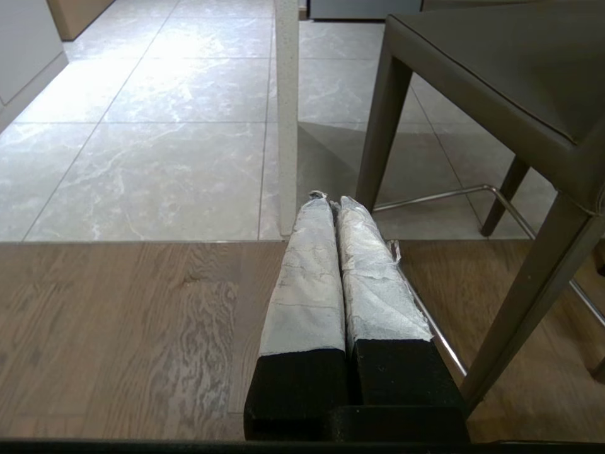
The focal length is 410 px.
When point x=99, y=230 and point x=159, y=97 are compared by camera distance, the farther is point x=159, y=97.
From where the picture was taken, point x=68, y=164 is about 48.8 in away.
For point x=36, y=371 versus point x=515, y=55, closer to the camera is point x=515, y=55.
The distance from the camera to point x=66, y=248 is 39.3 in.
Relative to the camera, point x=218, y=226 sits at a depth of 42.5 in.
